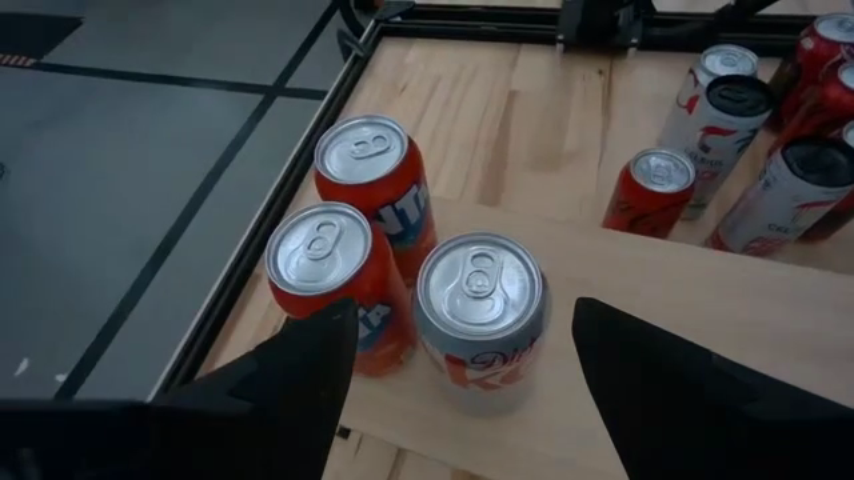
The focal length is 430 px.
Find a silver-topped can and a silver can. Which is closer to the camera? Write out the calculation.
Silver-topped can: pixel (727, 59), depth ≈ 44.5 cm
Silver can: pixel (482, 288), depth ≈ 18.3 cm
Depths: 18.3 < 44.5
Closer to the camera: silver can
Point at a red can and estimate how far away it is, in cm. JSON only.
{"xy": [654, 191], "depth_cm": 37.7}
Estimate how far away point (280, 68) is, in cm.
215.9
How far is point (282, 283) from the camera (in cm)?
20.2
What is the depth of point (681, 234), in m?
0.48
